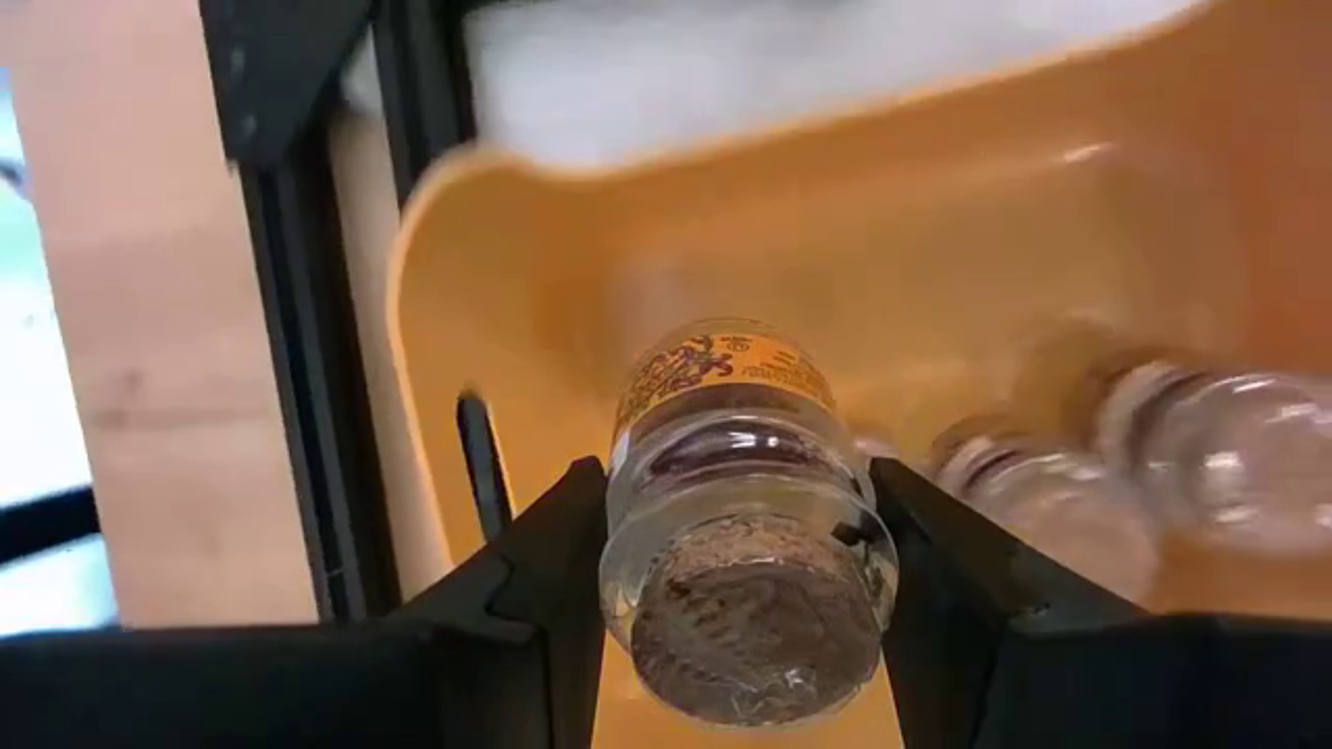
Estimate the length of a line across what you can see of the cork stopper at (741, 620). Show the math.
True size ≈ 2.6 cm
Endpoints: (637, 620), (877, 620)
Apparent size = 877 - 637 = 240 px
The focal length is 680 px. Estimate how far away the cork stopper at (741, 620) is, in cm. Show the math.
Depth = focal length · true size / apparent size = 680 · 2.6 / 240 = 7.4 cm
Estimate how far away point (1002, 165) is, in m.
0.179
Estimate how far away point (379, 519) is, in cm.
23.6
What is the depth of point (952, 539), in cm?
7.6
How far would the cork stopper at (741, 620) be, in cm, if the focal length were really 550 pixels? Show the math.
Depth = focal length · true size / apparent size = 550 · 2.6 / 240 = 6.0 cm
